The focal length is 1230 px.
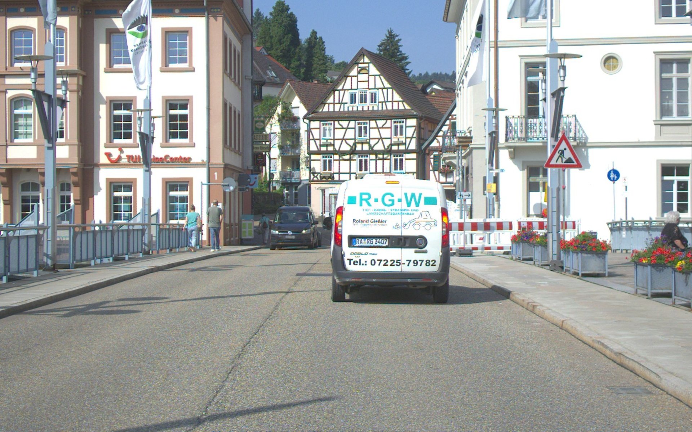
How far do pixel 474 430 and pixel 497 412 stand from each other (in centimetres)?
67

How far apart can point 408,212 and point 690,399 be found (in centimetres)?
888

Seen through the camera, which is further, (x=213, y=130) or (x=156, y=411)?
(x=213, y=130)

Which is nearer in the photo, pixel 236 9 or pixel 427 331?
pixel 427 331

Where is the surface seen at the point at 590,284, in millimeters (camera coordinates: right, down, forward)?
(4250, 1245, 21300)

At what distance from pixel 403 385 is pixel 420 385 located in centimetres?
17

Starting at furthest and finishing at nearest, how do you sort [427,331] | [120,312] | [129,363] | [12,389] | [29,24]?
[29,24] > [120,312] > [427,331] > [129,363] > [12,389]

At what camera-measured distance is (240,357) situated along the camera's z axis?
38.9ft

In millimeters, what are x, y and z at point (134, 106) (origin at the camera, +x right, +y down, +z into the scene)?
(-9044, -4516, 53384)

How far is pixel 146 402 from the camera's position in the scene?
30.3 feet

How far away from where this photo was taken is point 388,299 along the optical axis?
19.2m

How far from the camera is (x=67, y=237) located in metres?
26.8

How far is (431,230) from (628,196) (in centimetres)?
2574

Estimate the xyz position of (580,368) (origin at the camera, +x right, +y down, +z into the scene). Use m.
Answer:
(2.18, 1.44, 11.37)

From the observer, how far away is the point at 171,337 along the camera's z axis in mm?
13654

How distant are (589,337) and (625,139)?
2974cm

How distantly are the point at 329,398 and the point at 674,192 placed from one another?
34.6m

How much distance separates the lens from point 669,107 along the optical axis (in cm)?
4182

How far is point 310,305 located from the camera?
18.0 metres

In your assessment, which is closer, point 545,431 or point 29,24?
point 545,431

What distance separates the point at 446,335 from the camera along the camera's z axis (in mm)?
13932

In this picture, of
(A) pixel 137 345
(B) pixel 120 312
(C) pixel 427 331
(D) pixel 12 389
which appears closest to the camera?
(D) pixel 12 389

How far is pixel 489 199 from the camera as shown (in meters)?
43.0
